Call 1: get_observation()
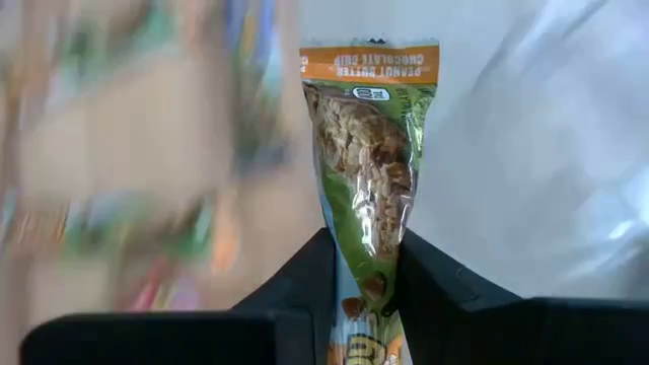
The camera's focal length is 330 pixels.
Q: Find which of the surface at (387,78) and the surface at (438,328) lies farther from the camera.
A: surface at (387,78)
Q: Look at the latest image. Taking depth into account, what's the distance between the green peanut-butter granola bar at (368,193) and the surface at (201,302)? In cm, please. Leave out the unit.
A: 15.8
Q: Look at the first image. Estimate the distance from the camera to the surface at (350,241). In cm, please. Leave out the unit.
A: 8.7
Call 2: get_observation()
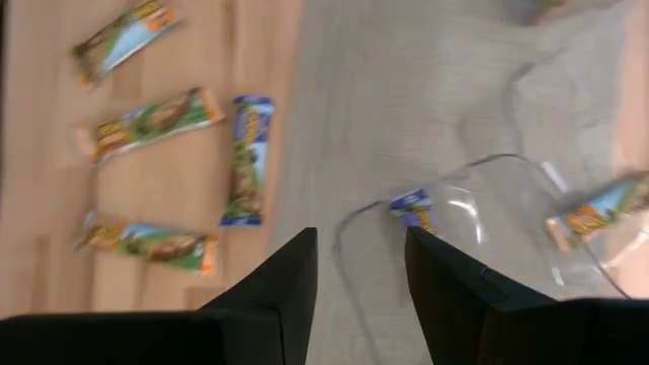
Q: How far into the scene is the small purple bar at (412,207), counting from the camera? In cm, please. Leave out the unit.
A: 34.6
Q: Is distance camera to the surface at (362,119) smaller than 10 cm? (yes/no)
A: No
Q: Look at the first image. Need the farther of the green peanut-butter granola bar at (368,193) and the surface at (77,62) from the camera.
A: surface at (77,62)
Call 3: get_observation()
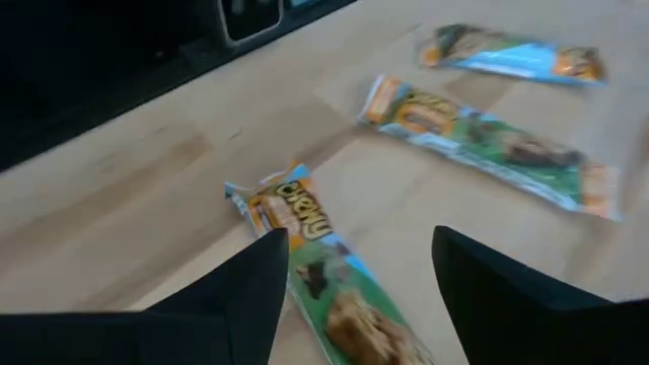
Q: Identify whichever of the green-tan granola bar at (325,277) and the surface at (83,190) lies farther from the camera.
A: surface at (83,190)
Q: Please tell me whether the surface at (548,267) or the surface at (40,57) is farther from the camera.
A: surface at (40,57)
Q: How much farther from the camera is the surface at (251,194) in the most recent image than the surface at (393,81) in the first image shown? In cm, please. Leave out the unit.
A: 5.4
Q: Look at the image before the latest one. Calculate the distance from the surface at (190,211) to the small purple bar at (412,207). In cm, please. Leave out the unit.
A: 22.8
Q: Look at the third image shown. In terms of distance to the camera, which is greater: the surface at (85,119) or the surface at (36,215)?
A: surface at (85,119)
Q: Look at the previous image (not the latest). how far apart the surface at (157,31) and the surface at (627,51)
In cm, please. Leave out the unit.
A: 50.3
